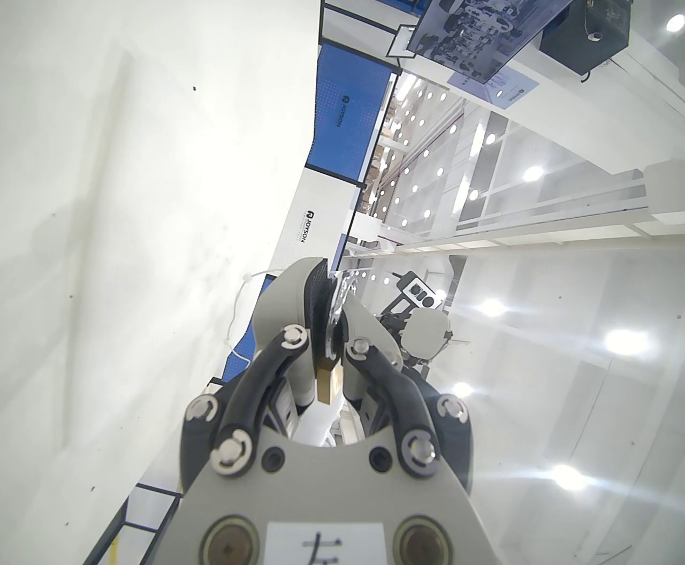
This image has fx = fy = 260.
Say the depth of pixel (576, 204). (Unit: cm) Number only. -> 520
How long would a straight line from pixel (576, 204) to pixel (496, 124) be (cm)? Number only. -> 287
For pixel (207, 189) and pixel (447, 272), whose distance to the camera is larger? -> pixel (447, 272)
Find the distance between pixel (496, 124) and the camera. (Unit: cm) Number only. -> 637
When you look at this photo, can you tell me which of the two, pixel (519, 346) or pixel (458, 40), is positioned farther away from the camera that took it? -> pixel (519, 346)
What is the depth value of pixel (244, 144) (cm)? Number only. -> 24
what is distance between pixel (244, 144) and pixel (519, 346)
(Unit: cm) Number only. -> 786
